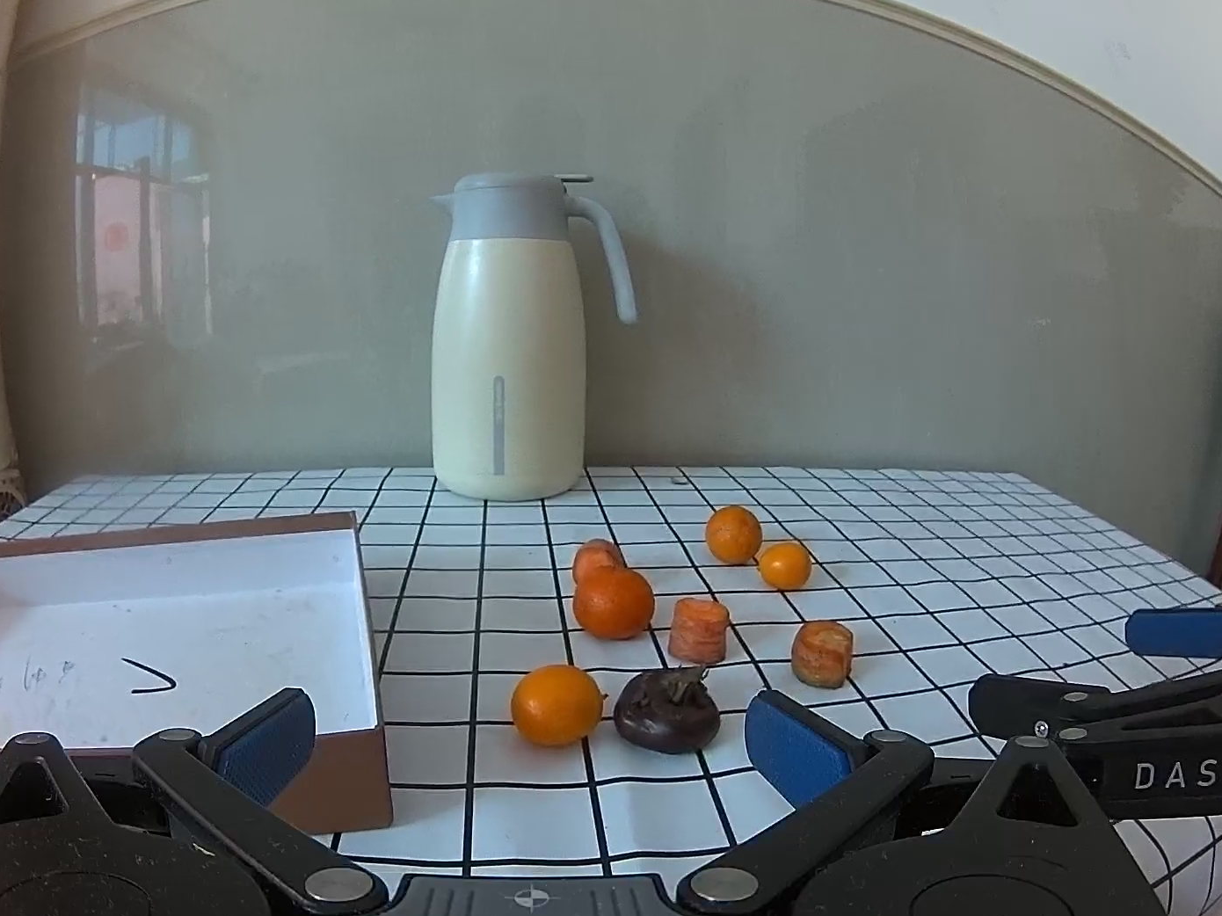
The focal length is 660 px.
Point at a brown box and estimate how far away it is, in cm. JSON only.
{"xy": [112, 634], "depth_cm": 32.5}
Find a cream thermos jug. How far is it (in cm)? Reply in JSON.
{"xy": [512, 344], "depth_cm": 50.6}
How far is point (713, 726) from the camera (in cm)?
26.1
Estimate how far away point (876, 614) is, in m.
0.37
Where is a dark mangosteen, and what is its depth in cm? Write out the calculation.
Position in the image: (665, 708)
Opposite edges: (612, 715), (717, 708)
Apparent size = √((717 - 612)² + (715 - 708)²) = 105 px
Actual size ≈ 4.4 cm
Depth = focal length × actual size / apparent size = 660 × 4.4 / 105 = 27.7 cm
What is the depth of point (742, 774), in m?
0.25
